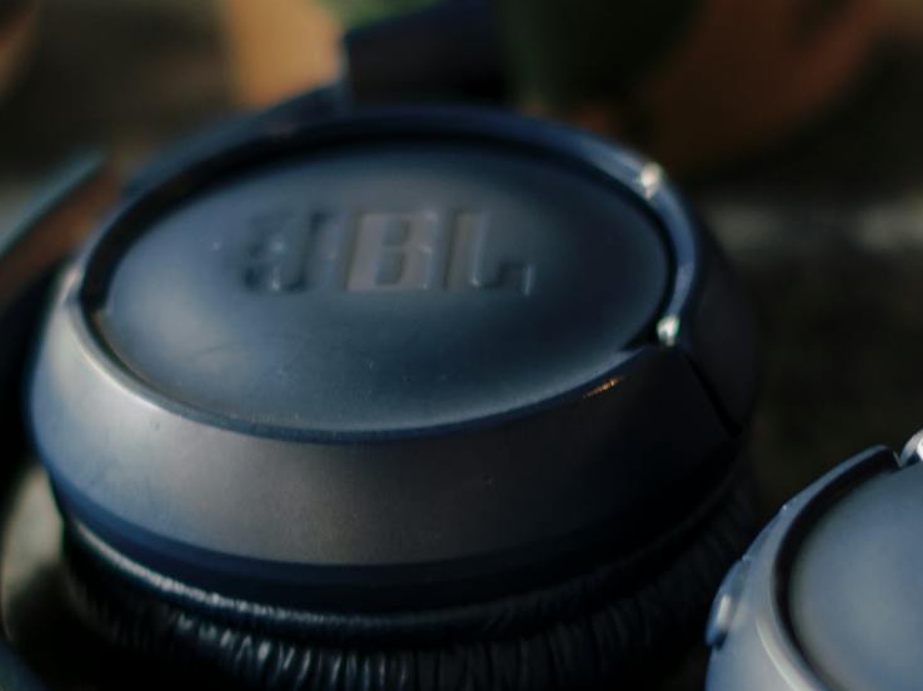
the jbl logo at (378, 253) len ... 31 mm
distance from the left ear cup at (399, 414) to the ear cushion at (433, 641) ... 24 mm
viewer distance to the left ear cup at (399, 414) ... 355 mm
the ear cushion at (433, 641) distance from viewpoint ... 362 mm
